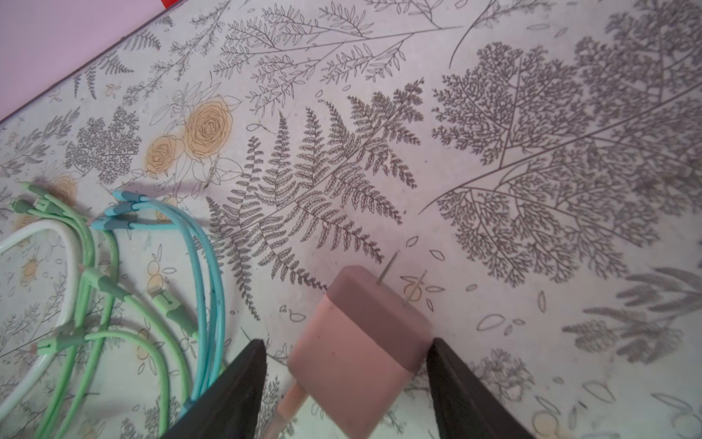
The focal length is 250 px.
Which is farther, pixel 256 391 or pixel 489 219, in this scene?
pixel 489 219

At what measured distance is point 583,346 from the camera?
0.095 metres

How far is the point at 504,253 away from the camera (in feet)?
0.350

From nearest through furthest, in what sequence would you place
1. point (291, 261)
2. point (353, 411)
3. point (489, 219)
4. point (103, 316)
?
point (353, 411), point (489, 219), point (291, 261), point (103, 316)

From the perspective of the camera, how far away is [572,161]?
0.106 m

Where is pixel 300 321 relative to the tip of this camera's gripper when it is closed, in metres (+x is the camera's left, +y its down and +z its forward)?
(0.024, 0.000, 0.030)

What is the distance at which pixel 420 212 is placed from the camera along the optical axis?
0.119 m

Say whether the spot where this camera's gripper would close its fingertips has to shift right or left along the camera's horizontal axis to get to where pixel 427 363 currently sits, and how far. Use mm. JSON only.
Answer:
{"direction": "right", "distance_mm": 32}

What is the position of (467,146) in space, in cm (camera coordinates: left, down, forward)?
(-5.8, -3.1, 11.9)

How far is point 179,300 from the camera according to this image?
14.9 cm

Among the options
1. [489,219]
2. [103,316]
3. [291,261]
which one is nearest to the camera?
[489,219]

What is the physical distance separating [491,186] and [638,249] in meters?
0.056

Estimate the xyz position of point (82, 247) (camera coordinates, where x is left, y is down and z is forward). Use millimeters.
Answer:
(195, 22, 181)

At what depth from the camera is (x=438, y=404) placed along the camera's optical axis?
8.7 cm

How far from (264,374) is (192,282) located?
0.082 metres

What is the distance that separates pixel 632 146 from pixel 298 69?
0.169 meters

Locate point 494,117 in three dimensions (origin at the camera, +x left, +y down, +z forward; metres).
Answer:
(-0.071, -0.044, 0.118)

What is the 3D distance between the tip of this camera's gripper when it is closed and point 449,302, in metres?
0.049

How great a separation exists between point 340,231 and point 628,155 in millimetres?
126

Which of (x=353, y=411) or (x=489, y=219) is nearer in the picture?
(x=353, y=411)

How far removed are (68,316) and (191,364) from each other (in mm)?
103

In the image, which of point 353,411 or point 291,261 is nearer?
point 353,411

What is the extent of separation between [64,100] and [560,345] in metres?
0.390

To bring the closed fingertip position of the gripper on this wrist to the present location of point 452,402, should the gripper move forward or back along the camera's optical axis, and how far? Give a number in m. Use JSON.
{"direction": "back", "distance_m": 0.019}

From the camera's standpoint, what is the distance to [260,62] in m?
0.165

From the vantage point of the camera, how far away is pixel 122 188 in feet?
0.590

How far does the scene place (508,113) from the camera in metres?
0.117
